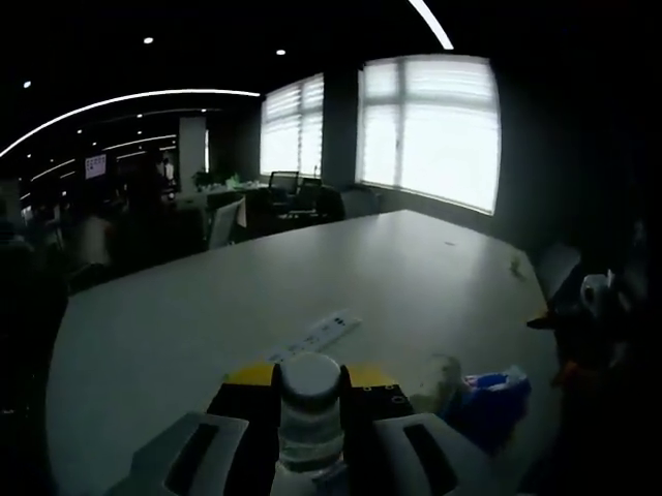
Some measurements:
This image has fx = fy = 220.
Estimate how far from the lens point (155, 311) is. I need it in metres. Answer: 0.43
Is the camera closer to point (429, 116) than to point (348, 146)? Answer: yes
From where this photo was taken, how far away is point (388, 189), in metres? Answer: 2.21
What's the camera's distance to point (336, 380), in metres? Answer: 0.09
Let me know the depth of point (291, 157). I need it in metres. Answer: 3.34
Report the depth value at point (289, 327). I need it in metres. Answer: 0.42
